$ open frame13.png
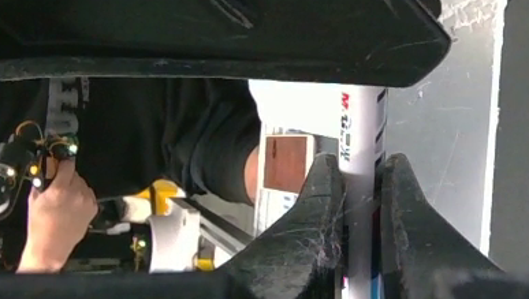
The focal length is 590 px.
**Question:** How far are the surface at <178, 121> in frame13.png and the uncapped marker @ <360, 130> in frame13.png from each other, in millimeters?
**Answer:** ~1064 millimetres

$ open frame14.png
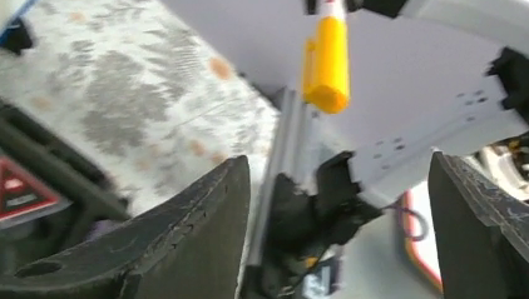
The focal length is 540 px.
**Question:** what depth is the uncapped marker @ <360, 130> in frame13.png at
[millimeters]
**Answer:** ~121 millimetres

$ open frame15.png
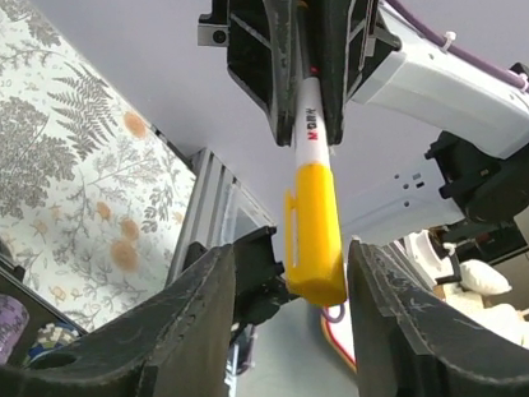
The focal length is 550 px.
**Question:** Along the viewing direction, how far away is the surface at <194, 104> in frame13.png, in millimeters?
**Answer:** ~1153 millimetres

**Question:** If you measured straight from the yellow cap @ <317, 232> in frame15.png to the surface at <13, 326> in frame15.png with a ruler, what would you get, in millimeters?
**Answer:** ~328 millimetres

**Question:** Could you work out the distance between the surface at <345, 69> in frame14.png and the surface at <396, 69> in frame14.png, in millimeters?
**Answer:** ~764 millimetres

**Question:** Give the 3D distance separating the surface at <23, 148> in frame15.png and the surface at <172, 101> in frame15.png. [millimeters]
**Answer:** ~320 millimetres

